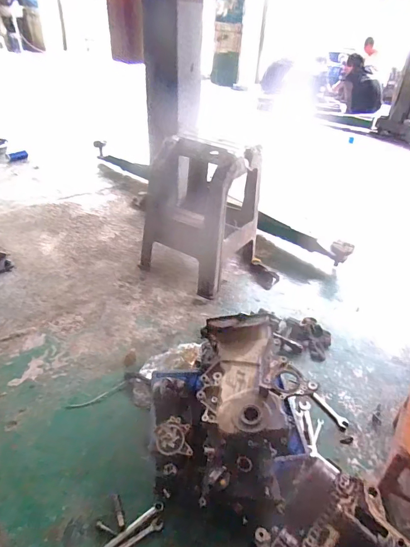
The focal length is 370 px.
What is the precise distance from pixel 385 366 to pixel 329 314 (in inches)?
11.95

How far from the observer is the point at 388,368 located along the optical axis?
143.0 centimetres

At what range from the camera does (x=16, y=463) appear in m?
1.049

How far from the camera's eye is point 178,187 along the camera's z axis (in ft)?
6.936

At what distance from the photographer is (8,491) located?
98.9 centimetres

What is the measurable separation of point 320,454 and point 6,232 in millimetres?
1832

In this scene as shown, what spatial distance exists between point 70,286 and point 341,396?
1.216 m

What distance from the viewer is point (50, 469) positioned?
1039 mm

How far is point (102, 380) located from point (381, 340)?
1.132 metres

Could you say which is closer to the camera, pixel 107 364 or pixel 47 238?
pixel 107 364

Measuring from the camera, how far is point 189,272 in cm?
177.1

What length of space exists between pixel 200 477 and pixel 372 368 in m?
0.833

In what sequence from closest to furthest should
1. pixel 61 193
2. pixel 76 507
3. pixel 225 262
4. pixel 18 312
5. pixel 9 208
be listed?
pixel 76 507
pixel 18 312
pixel 225 262
pixel 9 208
pixel 61 193

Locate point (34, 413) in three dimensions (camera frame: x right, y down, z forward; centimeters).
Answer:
(-53.9, 44.2, 117.6)

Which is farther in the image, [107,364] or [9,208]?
[9,208]

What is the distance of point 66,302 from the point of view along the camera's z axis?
5.326 ft

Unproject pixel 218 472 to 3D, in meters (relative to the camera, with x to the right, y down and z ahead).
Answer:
(0.033, 0.480, 0.897)

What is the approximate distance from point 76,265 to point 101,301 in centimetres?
30.4

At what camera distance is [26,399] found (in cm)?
121.0

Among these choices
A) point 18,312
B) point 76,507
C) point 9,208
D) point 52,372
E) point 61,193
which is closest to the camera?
point 76,507

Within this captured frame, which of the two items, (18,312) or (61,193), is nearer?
(18,312)

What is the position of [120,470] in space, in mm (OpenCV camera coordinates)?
(-235, 545, 1029)

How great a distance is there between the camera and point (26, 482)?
1009 millimetres
